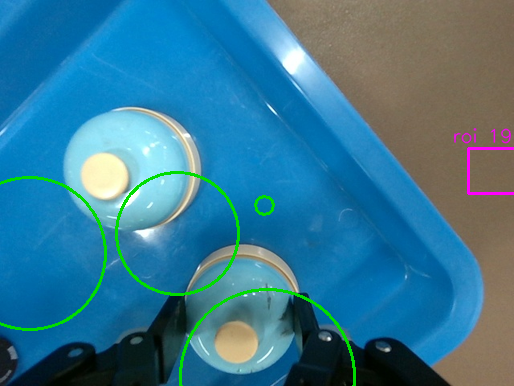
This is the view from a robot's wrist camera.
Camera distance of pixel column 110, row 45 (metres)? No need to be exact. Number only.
0.16
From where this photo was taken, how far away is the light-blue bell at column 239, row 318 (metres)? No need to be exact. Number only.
0.14
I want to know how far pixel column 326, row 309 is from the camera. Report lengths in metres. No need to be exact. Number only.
0.18
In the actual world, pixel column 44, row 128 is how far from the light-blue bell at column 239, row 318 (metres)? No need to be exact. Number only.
0.15
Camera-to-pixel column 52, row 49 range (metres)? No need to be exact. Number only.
0.15
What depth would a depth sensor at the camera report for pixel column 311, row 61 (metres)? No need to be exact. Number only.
0.13
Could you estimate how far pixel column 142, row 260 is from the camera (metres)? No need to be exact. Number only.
0.18
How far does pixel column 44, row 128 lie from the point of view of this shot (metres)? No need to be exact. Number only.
0.17
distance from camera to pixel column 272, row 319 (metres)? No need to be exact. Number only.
0.14
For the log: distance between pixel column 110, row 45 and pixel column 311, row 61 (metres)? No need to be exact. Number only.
0.11
